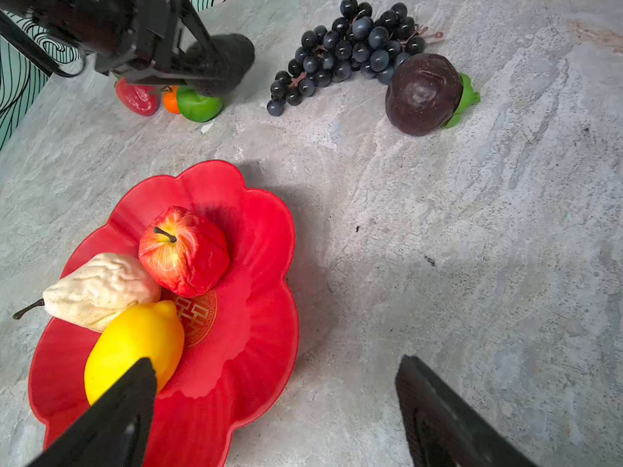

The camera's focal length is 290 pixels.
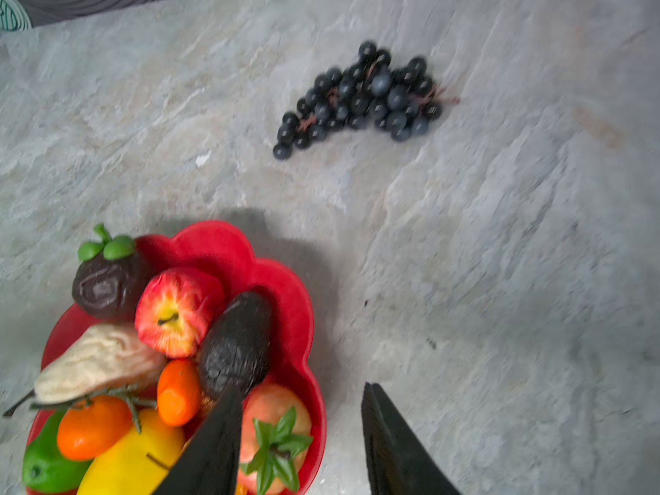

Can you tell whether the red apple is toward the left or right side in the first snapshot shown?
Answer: Left.
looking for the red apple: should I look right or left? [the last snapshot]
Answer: Left.
